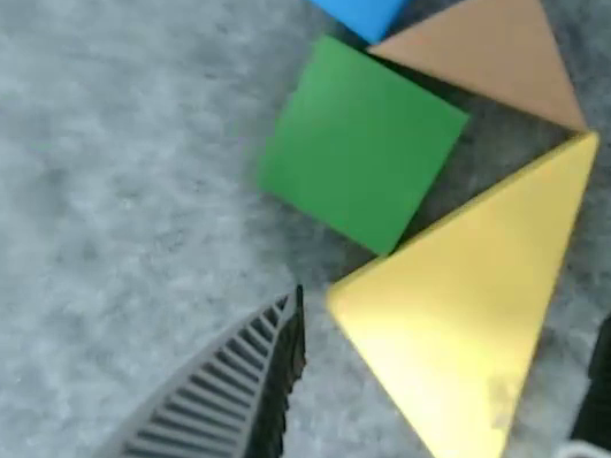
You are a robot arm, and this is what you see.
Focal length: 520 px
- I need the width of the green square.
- 35 millimetres
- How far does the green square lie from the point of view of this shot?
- 110 millimetres
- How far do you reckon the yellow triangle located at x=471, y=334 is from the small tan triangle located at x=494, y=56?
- 59 millimetres
